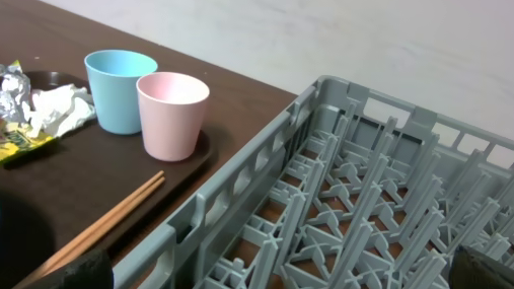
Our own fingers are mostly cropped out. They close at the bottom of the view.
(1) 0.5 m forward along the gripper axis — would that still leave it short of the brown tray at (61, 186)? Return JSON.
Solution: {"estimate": false}
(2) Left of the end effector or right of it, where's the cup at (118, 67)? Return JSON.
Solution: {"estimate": "left"}
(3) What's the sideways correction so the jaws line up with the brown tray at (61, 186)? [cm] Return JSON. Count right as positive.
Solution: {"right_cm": -21.5}
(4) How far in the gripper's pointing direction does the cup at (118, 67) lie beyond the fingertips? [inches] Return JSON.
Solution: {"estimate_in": 12.9}
